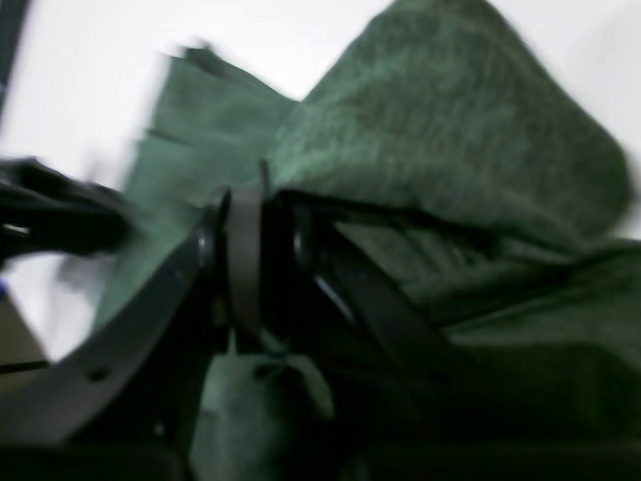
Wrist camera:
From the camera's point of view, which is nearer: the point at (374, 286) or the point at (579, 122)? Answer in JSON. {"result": "point at (374, 286)"}
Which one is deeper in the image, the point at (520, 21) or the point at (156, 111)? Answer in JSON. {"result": "point at (156, 111)"}
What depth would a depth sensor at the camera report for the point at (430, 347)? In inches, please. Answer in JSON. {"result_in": 2.6}
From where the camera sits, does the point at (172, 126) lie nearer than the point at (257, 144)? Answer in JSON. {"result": false}
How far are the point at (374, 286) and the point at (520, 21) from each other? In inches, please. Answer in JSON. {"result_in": 4.9}
